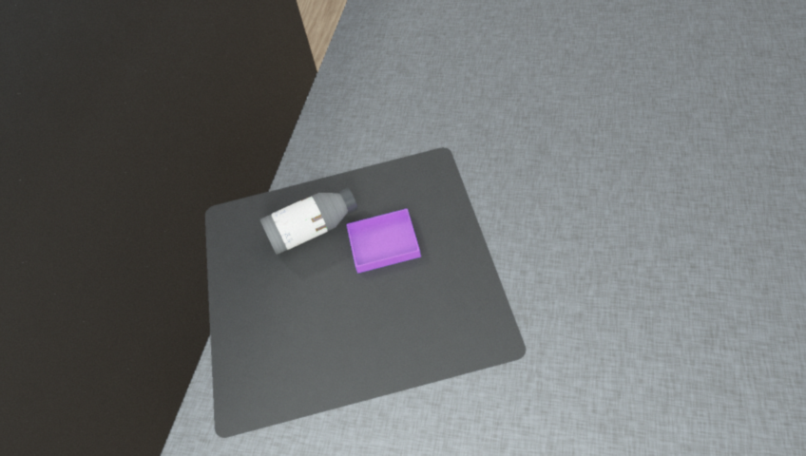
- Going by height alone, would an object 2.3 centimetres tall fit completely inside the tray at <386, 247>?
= no
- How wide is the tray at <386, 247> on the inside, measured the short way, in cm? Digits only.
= 6.5
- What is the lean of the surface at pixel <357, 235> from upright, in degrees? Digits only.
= 90
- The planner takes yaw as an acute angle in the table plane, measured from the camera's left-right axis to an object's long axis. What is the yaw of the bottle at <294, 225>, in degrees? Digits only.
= 26
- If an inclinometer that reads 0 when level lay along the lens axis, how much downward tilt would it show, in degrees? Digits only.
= 51
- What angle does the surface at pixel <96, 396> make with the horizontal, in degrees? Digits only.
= 90
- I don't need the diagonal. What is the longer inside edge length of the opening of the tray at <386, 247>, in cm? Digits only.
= 7.5
